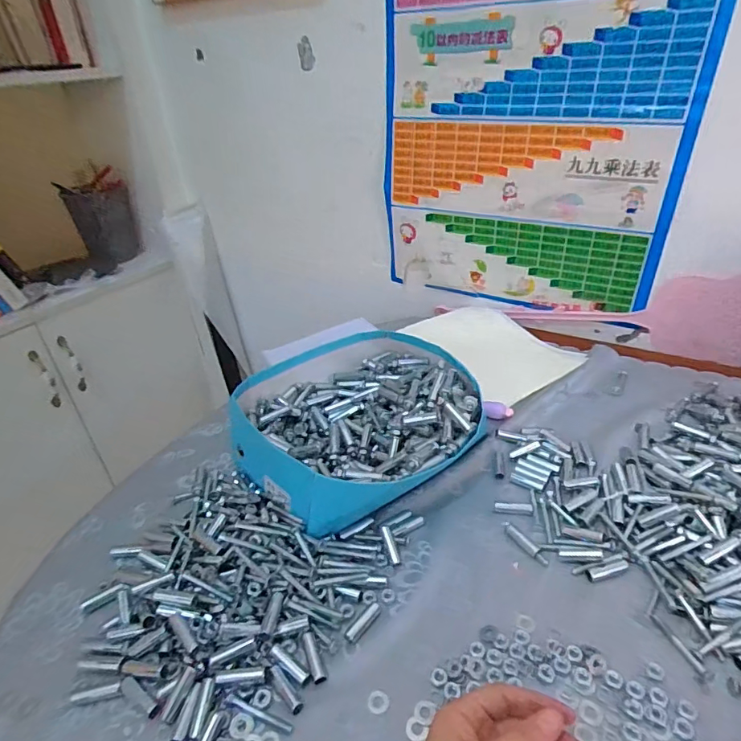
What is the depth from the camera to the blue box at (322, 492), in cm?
61.3
